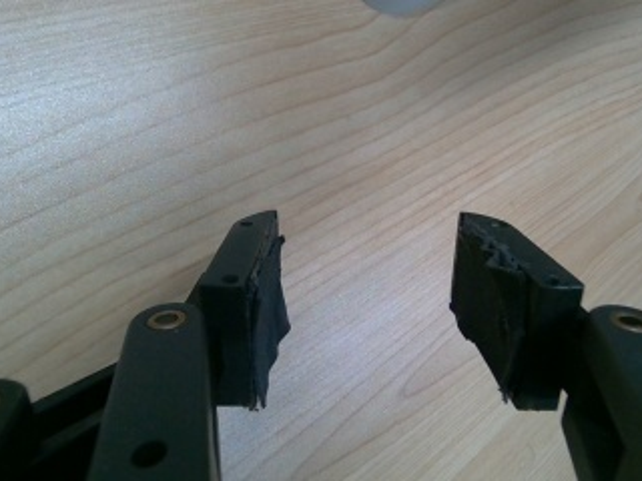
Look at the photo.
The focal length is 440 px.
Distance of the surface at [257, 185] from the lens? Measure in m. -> About 0.133m
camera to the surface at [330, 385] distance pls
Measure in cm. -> About 14.7cm
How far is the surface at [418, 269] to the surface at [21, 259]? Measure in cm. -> About 12.4cm
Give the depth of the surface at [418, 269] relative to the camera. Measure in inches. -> About 6.4in
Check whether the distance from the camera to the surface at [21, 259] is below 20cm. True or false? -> True
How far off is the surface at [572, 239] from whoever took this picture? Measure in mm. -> About 209mm
